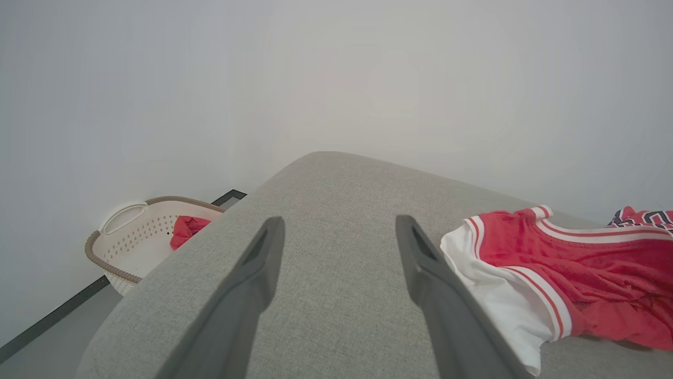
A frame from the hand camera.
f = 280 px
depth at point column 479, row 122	62 cm
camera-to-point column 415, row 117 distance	66 cm
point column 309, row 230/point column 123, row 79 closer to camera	Point column 309, row 230
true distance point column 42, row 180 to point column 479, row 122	84 cm
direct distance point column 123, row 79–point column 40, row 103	15 cm
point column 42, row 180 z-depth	45 cm
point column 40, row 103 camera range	41 cm
